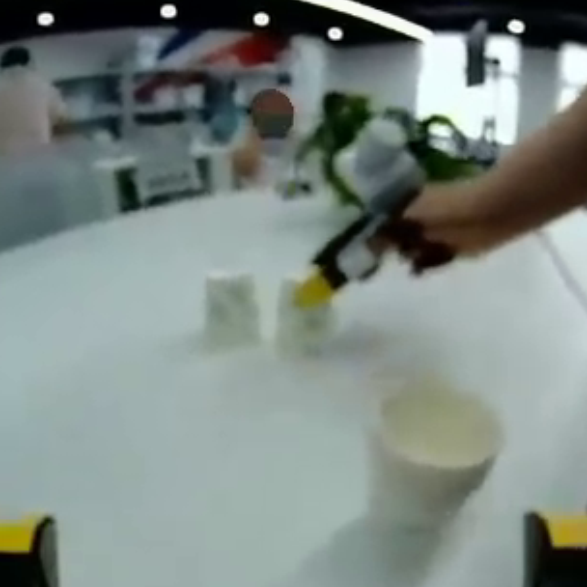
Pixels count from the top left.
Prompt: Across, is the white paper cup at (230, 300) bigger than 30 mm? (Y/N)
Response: Y

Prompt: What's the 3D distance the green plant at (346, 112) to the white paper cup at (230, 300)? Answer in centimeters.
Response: approximately 58.4 cm

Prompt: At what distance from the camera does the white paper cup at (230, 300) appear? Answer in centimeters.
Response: approximately 43.6 cm

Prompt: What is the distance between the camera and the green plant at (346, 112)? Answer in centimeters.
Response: approximately 76.4 cm

